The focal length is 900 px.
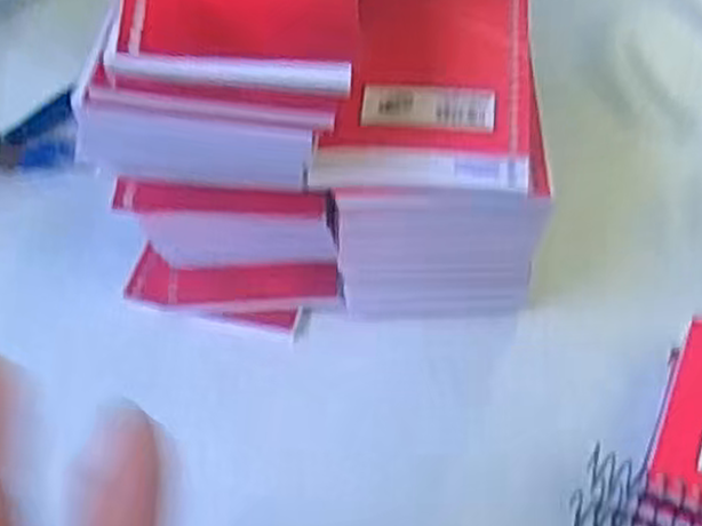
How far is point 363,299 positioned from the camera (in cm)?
39.0

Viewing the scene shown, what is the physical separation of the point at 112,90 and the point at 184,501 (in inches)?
6.17

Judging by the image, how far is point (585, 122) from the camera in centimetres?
48.9

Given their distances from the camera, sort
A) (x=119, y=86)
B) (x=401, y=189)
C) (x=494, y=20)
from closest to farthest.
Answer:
(x=119, y=86), (x=401, y=189), (x=494, y=20)

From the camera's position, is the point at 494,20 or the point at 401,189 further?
the point at 494,20

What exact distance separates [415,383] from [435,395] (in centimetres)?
1.0

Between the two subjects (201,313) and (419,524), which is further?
(201,313)

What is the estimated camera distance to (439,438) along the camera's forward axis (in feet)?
1.206

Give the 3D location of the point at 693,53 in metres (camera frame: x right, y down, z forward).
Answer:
(0.196, -0.119, 0.524)

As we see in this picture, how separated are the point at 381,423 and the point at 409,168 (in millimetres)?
110

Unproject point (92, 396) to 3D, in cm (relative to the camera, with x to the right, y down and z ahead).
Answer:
(-11.0, 5.7, 38.0)

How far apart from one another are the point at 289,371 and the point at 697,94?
28.8 centimetres

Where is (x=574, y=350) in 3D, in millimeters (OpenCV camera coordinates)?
(100, 39, 400)

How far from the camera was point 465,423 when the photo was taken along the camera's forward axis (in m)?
0.372

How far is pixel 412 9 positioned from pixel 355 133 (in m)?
0.065

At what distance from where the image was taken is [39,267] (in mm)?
421

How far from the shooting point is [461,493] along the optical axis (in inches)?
13.81

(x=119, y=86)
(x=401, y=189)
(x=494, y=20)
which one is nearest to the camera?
(x=119, y=86)

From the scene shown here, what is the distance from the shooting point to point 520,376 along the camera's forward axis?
0.390 metres

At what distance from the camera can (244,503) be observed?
350 millimetres

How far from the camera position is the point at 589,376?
1.271 feet

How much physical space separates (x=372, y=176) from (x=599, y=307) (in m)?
0.144

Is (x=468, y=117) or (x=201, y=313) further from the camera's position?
(x=201, y=313)
